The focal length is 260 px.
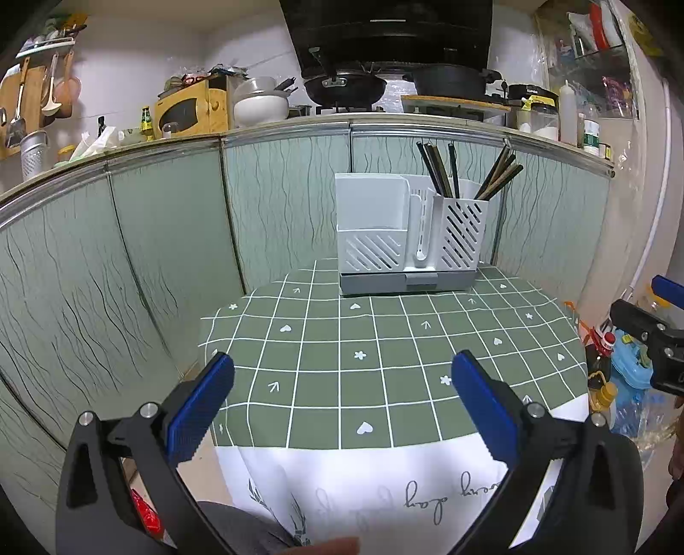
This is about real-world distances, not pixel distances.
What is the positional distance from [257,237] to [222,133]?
0.401 meters

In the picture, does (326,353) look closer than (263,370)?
No

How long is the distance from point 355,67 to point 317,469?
3.726 ft

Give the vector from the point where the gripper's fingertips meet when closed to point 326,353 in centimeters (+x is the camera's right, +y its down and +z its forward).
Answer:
(-1.8, 5.2, 18.5)

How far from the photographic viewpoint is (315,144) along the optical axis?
0.692 m

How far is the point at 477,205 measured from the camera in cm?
35.1

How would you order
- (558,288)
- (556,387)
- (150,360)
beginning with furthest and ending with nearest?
(558,288)
(150,360)
(556,387)

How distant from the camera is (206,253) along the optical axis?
789mm

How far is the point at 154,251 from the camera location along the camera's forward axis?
56.6 cm

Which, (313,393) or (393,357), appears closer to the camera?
(313,393)

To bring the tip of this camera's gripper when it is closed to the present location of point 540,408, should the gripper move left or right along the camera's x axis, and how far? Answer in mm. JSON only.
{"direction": "right", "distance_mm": 64}

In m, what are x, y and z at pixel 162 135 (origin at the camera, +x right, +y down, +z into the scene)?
(-0.837, -0.690, 0.866)

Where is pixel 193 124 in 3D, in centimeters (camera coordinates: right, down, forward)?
(-65.1, -69.5, 86.0)

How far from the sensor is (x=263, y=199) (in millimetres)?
813

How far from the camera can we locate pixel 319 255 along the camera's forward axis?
0.874 metres

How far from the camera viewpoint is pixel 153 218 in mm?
545

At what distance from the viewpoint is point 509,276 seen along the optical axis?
0.470m

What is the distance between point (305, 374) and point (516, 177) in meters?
0.728

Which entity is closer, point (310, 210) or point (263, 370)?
point (263, 370)

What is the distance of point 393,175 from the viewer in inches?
15.32

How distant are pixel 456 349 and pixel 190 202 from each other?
30.86 inches

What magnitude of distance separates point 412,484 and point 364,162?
732 millimetres

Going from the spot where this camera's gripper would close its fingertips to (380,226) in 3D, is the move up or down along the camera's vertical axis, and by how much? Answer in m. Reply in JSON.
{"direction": "up", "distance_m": 0.121}

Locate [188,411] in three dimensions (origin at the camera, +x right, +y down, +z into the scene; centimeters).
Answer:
(-4.9, 4.2, 6.7)

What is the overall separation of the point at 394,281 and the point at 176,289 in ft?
2.042

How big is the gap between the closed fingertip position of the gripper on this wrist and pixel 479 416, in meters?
0.075

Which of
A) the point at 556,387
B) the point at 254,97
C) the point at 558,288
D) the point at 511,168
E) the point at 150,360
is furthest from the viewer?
the point at 558,288
